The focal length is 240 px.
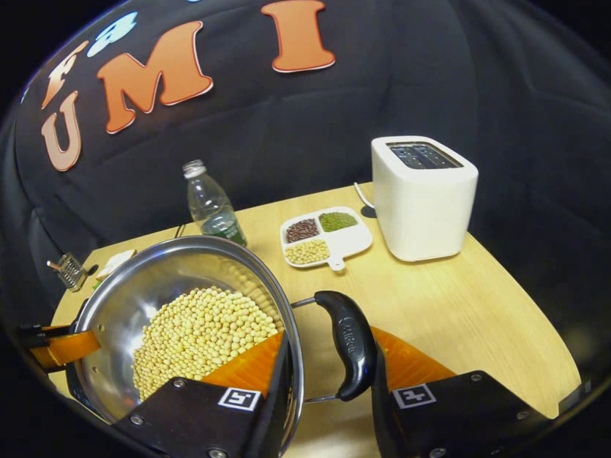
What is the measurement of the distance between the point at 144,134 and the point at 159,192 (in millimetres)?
200

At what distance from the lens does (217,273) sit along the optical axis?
225 mm

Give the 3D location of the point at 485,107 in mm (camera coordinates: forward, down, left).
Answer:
(437, -403, -511)

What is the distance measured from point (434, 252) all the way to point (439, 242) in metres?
0.021

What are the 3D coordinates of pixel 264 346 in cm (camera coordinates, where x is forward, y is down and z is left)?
(11.6, 7.5, 2.4)

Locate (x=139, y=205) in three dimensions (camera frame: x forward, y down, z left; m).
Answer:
(0.590, -0.082, 0.517)

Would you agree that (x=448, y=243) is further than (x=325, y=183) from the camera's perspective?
No

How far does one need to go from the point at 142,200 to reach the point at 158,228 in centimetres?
11.9

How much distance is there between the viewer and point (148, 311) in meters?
0.222

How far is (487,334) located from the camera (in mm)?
190

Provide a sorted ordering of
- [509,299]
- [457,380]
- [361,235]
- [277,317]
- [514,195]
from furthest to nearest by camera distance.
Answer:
[514,195], [361,235], [509,299], [277,317], [457,380]

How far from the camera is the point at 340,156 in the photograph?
0.615 m

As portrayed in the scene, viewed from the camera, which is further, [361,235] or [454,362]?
[361,235]

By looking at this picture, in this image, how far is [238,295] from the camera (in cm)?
21.5

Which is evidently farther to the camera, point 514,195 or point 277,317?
point 514,195

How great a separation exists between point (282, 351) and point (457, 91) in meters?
0.770

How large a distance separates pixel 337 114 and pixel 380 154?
0.313 metres

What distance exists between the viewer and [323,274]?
351 mm

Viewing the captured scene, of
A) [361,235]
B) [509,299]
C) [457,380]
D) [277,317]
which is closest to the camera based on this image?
[457,380]

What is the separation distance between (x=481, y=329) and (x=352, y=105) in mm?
617

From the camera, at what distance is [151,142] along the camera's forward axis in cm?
49.8

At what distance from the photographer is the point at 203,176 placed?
0.960 feet

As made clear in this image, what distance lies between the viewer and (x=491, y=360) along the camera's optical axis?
0.161 meters
